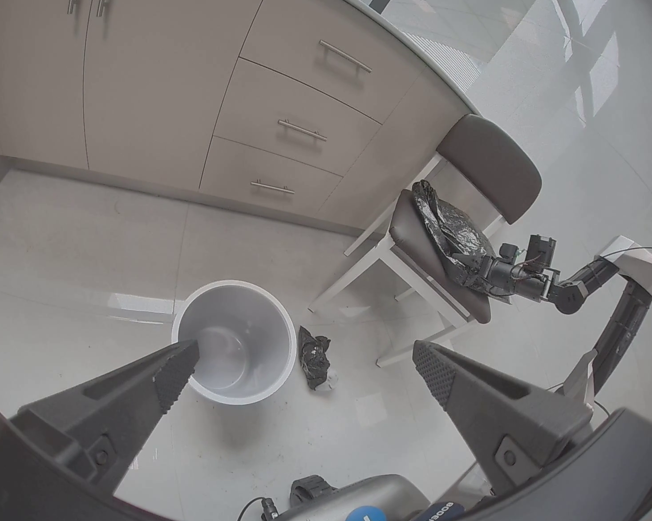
Operator: How much distance separates the camera from the surface at [298, 374]?
(a) 42.6 inches
(b) 26.1 inches
Robot: (b)
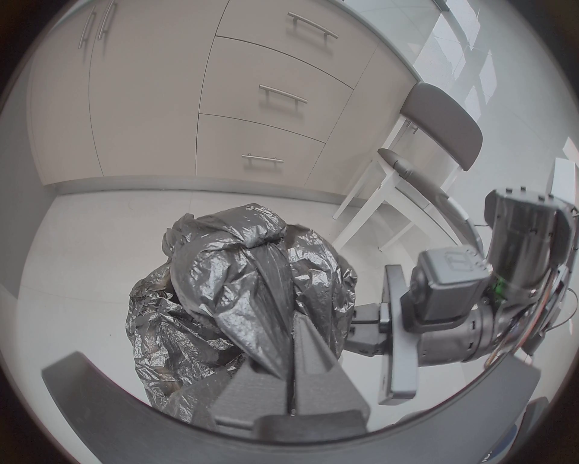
Operator: How much distance separates the camera from the surface at [175, 155]?
(a) 34.1 inches
(b) 16.1 inches
Robot: (b)
